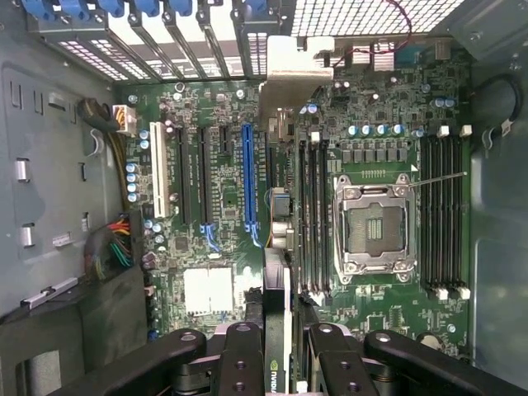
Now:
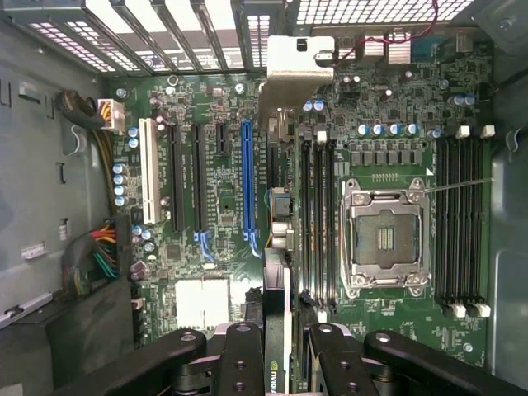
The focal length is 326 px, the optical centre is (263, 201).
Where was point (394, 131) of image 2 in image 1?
[381, 131]
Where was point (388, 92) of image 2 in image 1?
[376, 96]
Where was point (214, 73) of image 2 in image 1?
[216, 80]
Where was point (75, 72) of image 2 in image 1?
[93, 81]
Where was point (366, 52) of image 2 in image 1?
[354, 60]
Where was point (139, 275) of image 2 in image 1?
[151, 265]
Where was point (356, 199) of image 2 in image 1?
[348, 193]
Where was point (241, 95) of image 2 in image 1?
[241, 100]
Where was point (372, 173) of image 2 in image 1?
[362, 170]
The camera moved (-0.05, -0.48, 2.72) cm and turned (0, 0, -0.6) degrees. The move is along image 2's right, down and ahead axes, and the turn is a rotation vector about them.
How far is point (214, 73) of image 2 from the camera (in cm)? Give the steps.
Same point in image 1: (216, 80)
Lens distortion: small
With the camera's turn undone = (216, 80) rotated by (0, 0, 0.6) degrees = (217, 80)
Disparity in y = 80 − 73 = 7 px, too small to triangulate
Depth ≈ 27.1 cm
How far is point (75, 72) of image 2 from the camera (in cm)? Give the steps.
Same point in image 1: (93, 81)
Lens distortion: small
With the camera's turn undone = (93, 81) rotated by (0, 0, 0.6) degrees = (94, 79)
Disparity in x = 94 − 75 = 19 px
Pixels from centre = 94 − 263 = -169 px
Depth = (focal length × move right − pixels from centre × move ahead) / disparity = (326 × (-0.05) − (-169) × 2.72) / 19 = (-16.3 − (-459.68)) / 19 = 443.38 / 19 = 23.3 cm
